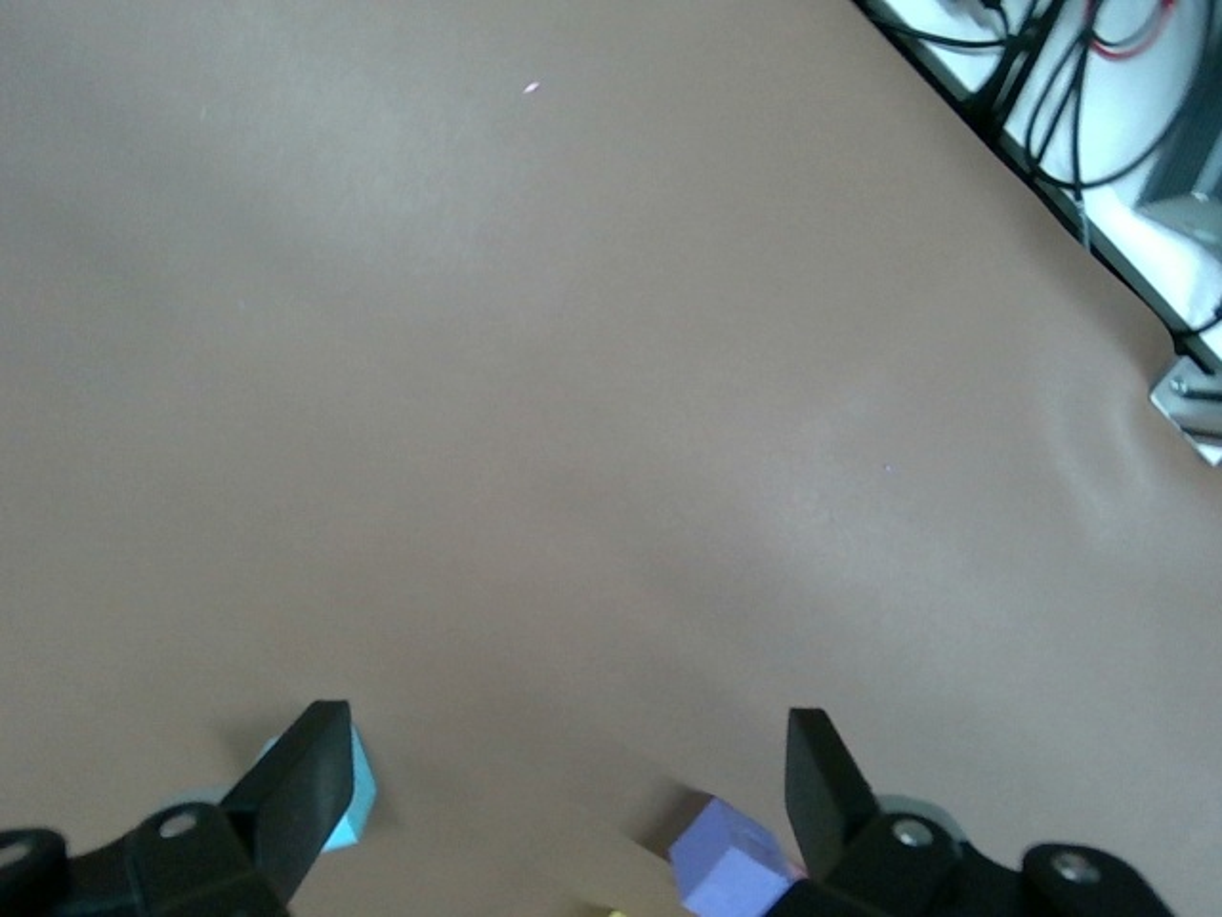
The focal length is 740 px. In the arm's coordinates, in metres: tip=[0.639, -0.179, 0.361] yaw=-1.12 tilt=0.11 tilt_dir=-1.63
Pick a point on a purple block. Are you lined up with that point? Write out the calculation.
Purple block: at (736, 866)
Going straight down, the gripper lands at: (551, 481)
Error right in the image ≈ 0.123 m
Error up in the image ≈ -0.274 m
Image right, in the arm's axes = (cos(yaw), sin(yaw)) = (cos(-1.12), sin(-1.12)) = (0.436, -0.900)
Image up, in the arm's axes = (-sin(yaw), cos(yaw)) = (0.900, 0.436)
Move = error right × image right + error up × image up = 0.123 × (0.436, -0.900) + (-0.274) × (0.900, 0.436) = (-0.193, -0.230) m
Target = tip + move = (0.639, -0.179) + (-0.193, -0.230) = (0.446, -0.409) m
Distance to move = √((-0.193)² + (-0.230)²) = 0.300 m
Lined up (within 0.02 m)? 0.300 ≥ 0.02, so no
